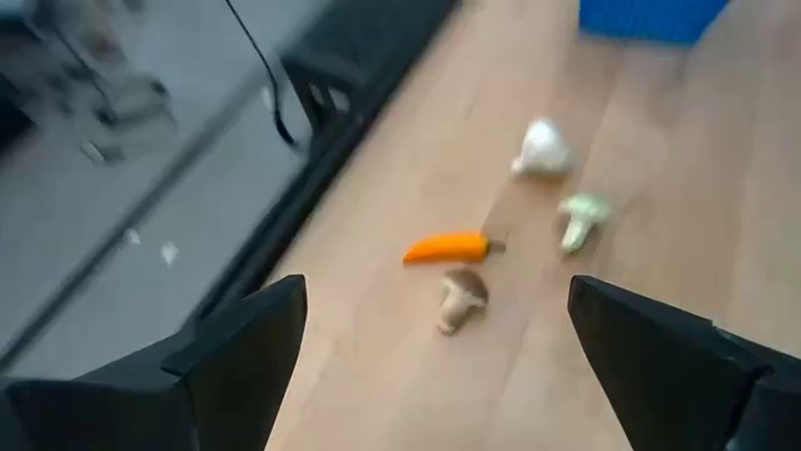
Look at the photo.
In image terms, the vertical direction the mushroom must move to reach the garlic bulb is up.
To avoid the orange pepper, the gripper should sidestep left.
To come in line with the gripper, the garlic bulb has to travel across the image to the left.
